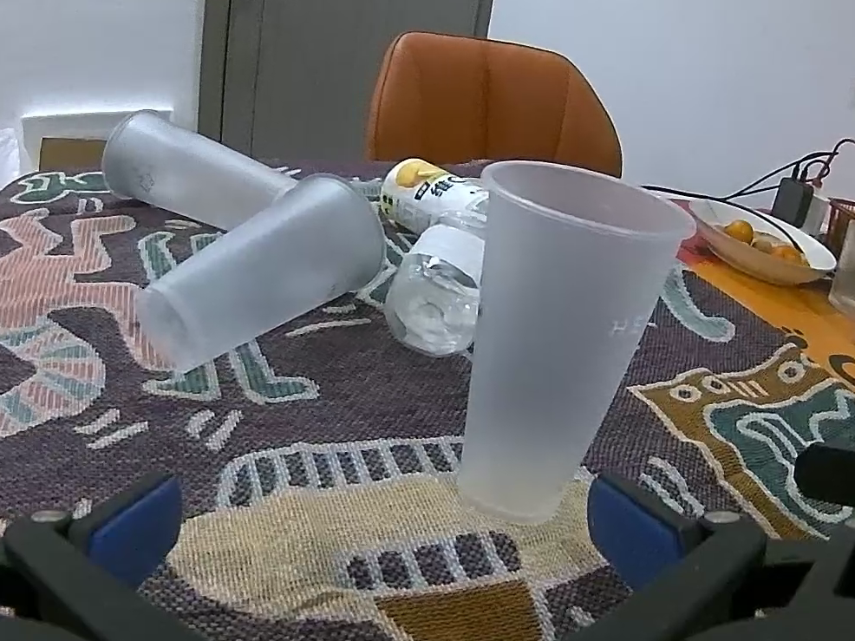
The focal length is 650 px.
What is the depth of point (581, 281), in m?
0.227
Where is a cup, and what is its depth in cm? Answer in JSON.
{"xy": [578, 245], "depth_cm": 21.9}
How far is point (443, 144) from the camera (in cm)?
101.8
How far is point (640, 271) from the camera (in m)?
0.226
